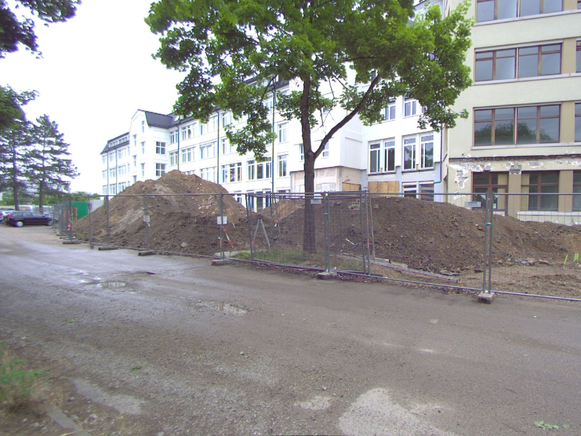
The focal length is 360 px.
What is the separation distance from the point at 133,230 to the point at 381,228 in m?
10.8

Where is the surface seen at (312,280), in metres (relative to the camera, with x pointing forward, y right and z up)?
(8.00, 0.49, -1.35)

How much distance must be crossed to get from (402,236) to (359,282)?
5016 millimetres

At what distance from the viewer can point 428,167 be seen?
3100 cm

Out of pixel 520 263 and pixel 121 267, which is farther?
pixel 520 263

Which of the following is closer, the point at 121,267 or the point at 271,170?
the point at 121,267

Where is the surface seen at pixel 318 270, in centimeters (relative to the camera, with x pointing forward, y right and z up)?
(851, 67, -120)

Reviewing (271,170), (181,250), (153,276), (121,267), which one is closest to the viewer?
(153,276)

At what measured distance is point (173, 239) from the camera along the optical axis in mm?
13769

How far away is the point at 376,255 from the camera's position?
1003 cm

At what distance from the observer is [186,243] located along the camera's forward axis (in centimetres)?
1316

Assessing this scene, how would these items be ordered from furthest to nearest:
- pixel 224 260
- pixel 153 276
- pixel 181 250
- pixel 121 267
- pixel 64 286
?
pixel 181 250 → pixel 224 260 → pixel 121 267 → pixel 153 276 → pixel 64 286

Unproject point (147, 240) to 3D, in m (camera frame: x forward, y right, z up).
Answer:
(14.76, -5.77, -0.88)

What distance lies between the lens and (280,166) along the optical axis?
45400mm

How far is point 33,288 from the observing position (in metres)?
6.74

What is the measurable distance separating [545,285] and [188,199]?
19.0 meters

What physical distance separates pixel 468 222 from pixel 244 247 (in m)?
8.41

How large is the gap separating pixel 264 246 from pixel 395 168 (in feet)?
80.2

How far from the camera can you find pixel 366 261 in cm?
947

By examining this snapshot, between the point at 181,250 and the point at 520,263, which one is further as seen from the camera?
the point at 181,250

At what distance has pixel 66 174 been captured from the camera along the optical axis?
59.9 m

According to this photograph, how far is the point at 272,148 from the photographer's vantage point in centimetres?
4610

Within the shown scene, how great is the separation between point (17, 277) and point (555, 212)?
88.5 ft
